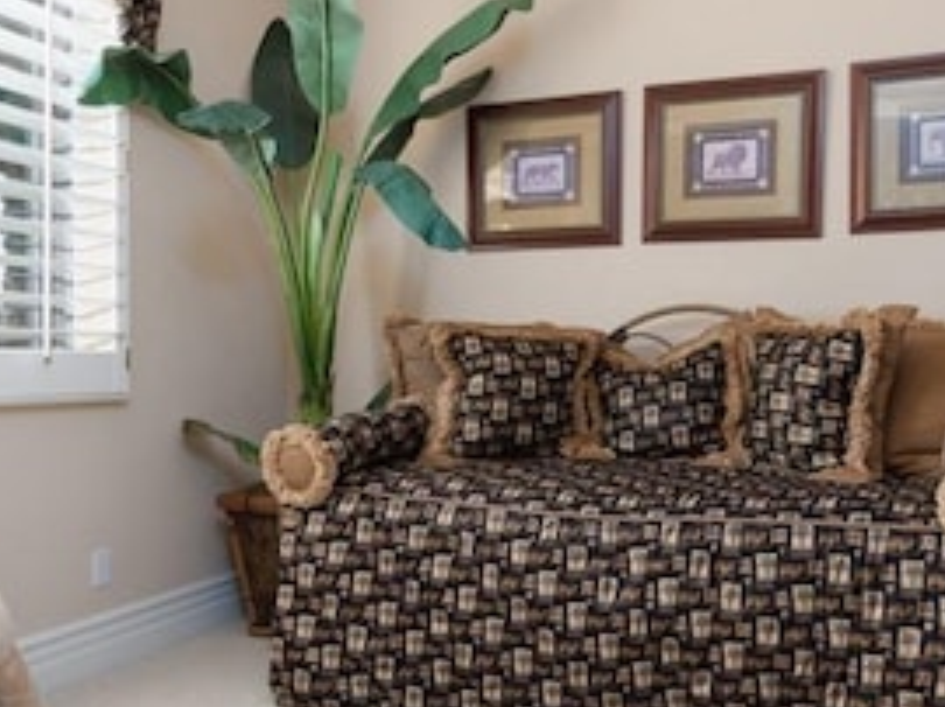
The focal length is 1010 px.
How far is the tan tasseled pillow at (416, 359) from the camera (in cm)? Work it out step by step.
Endpoints: (412, 317), (412, 398)
Real span ~ 24.9 cm
Apparent span = 398 - 317 = 81 px
Depth = focal length * real span / apparent span = 1010 * 24.9 / 81 = 310.5 cm
